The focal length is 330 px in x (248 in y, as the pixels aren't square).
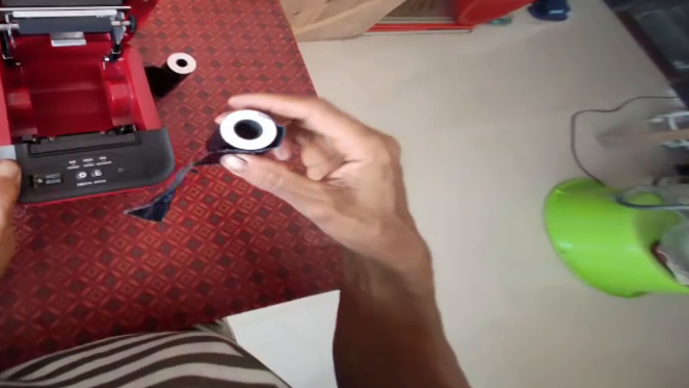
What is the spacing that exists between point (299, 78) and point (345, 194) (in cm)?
26.5

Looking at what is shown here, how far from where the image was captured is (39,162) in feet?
0.50

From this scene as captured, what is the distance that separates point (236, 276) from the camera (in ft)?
1.15

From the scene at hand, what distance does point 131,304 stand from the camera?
28.2 centimetres

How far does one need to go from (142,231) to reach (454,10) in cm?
208.8

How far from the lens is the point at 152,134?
0.20 meters

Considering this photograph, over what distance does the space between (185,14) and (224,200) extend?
0.946ft

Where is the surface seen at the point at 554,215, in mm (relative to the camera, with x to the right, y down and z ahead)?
(832, 72, 2351)

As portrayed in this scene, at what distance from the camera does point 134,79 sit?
8.27 inches

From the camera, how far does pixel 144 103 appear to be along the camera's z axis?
0.21 metres

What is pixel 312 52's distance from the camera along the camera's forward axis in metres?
1.54

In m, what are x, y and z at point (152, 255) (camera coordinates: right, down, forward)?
(-0.153, 0.084, 0.295)

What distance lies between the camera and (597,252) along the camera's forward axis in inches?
102.88

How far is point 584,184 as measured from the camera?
8.337 ft

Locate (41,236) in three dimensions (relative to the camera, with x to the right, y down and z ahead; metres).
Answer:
(-0.227, 0.065, 0.228)
